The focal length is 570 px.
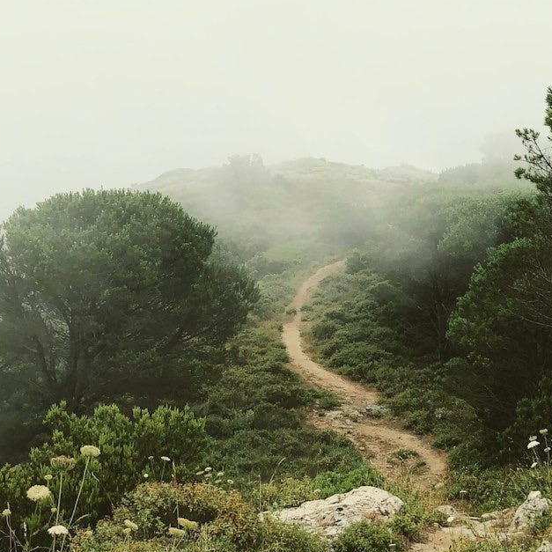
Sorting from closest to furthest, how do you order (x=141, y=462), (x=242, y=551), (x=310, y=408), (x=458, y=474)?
(x=242, y=551)
(x=141, y=462)
(x=458, y=474)
(x=310, y=408)

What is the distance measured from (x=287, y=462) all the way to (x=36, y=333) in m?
10.2

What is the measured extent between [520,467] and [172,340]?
47.2ft

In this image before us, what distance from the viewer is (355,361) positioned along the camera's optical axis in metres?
29.0

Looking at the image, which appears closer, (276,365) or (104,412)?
(104,412)

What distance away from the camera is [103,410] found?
11.9 meters

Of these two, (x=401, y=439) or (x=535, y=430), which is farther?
(x=401, y=439)

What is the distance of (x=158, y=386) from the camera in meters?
21.7

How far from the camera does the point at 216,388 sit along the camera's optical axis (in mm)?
25413

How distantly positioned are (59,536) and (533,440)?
7.22 m

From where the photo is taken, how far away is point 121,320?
21.2 meters

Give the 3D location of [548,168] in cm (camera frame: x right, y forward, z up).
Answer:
(649, 1340, 253)

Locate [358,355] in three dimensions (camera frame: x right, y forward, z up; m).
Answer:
(4.39, 29.69, -4.23)

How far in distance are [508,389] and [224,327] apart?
40.3ft

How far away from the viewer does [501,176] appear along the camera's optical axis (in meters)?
75.4

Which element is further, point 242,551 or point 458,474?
point 458,474

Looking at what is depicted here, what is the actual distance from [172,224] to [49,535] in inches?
614

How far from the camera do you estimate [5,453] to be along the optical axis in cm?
1974

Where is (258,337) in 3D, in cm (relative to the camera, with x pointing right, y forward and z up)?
(-99, 3371, -371)

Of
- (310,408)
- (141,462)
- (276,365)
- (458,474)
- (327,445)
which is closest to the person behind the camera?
(141,462)

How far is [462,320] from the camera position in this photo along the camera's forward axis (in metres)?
16.1

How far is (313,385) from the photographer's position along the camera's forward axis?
26.2m

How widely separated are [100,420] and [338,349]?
20.9 metres
